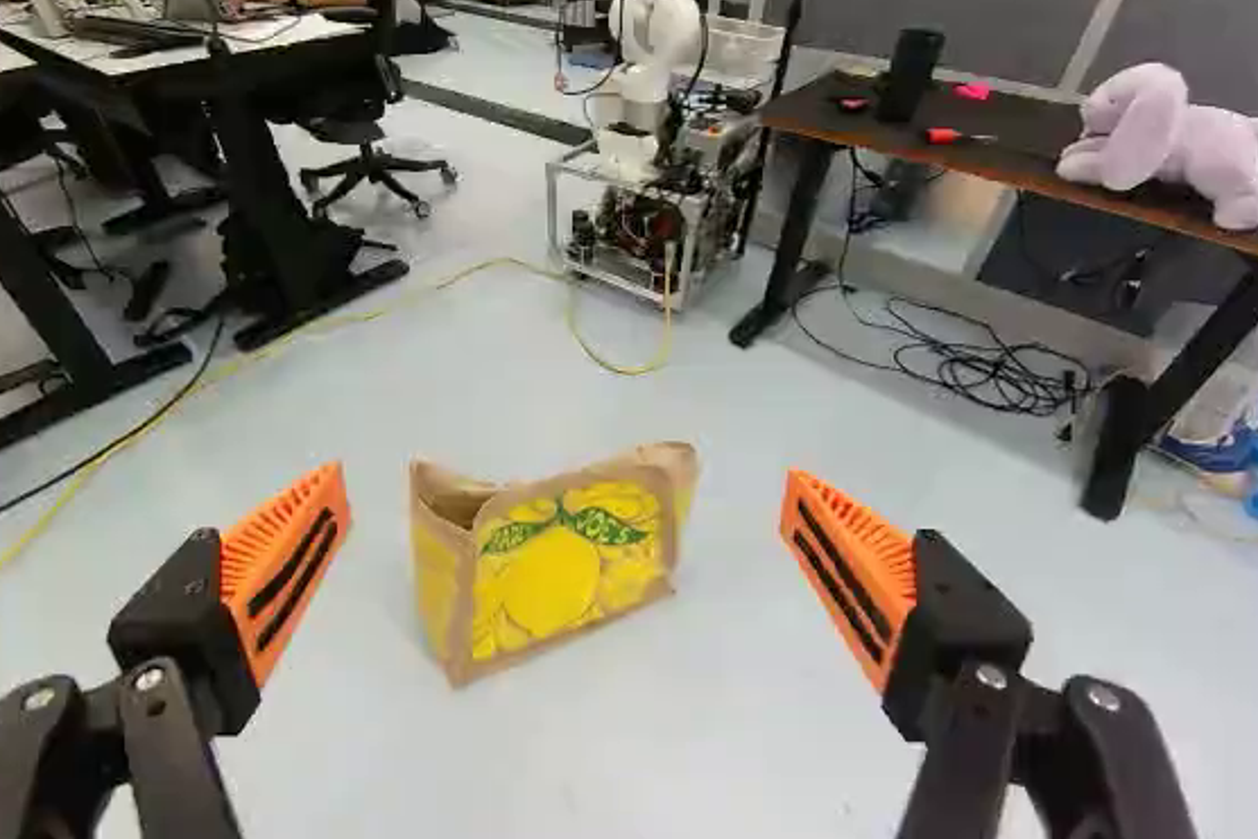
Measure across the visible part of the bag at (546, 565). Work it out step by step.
True span ≈ 44.7 cm
Edges: (414, 576), (675, 556)
Span in pixels = √((675 - 414)² + (576 - 556)²) = 262 px
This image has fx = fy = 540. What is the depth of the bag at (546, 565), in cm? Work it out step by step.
Depth = focal length × true span / span in pixels = 540 × 44.7 / 262 = 92.1 cm
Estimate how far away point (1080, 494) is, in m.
1.20
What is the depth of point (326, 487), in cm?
16.3
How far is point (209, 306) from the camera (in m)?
1.69
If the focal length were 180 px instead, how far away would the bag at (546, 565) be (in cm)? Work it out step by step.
Depth = focal length × true span / span in pixels = 180 × 44.7 / 262 = 30.7 cm
